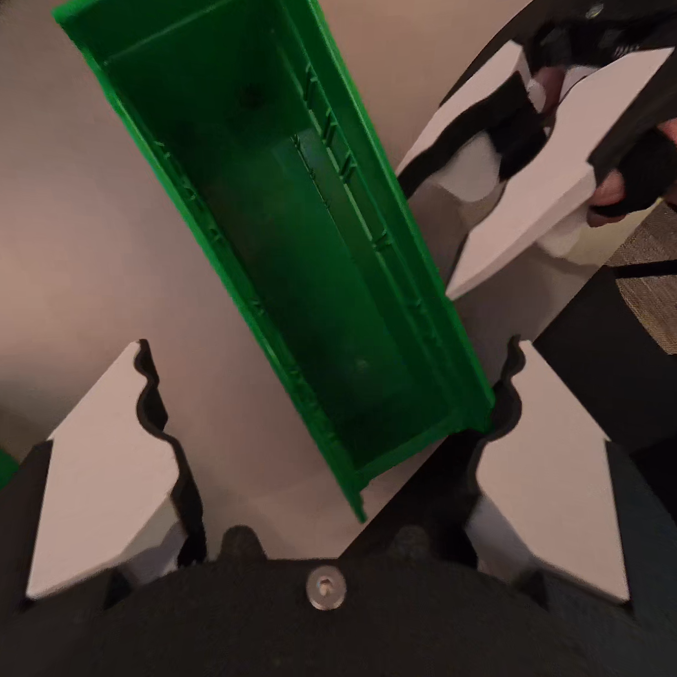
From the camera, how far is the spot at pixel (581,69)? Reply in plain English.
Looks like 16.3 centimetres.
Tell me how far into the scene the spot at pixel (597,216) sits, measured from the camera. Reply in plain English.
That's 16.8 centimetres.
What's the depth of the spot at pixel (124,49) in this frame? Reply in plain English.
15.9 centimetres, roughly.
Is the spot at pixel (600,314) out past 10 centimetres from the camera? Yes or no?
yes
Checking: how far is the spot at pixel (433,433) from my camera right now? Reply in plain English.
Its depth is about 21.4 centimetres.
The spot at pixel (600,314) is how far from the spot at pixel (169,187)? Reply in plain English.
My estimate is 39.5 centimetres.
